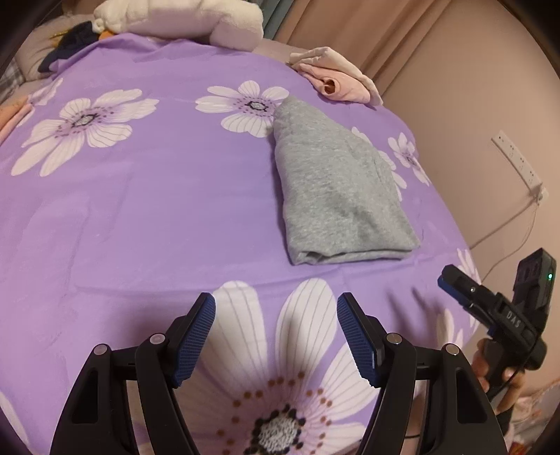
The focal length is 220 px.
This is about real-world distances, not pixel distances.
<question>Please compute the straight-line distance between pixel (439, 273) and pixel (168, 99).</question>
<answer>roughly 23.1 inches</answer>
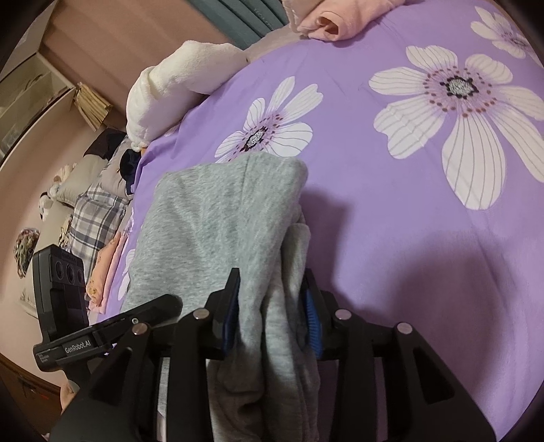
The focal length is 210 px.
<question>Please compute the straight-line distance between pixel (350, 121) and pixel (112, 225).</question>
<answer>roughly 40.4 inches</answer>
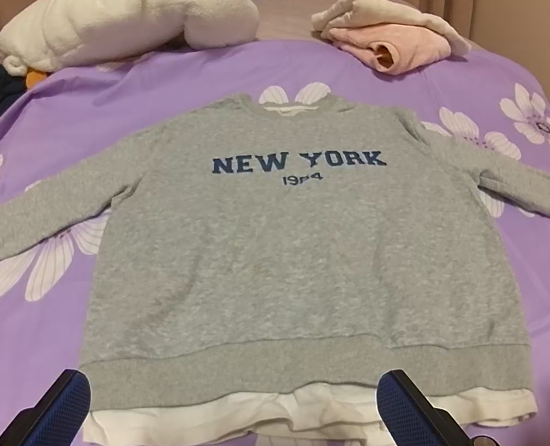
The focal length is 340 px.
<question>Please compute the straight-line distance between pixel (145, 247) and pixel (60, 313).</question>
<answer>roughly 4.1 inches</answer>
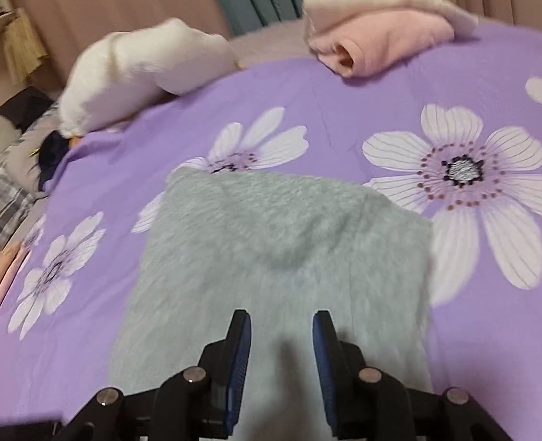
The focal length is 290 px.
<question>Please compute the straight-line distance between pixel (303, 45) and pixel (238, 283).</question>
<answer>roughly 24.9 inches</answer>
